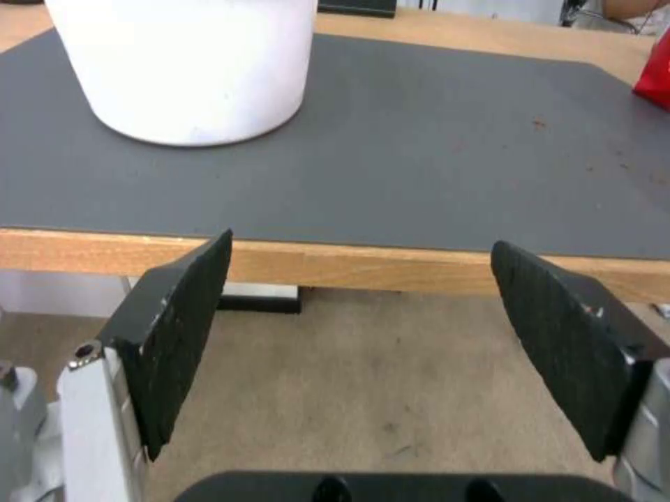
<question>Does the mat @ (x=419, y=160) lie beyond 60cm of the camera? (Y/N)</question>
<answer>N</answer>
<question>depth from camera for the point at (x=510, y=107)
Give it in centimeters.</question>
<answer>38.4cm</answer>
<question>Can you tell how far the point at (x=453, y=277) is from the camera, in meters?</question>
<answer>0.223m</answer>
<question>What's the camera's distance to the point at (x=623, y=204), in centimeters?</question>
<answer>27.2cm</answer>
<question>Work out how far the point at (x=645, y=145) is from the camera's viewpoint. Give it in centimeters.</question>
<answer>34.7cm</answer>
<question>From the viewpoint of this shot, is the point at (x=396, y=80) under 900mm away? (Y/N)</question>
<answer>Y</answer>
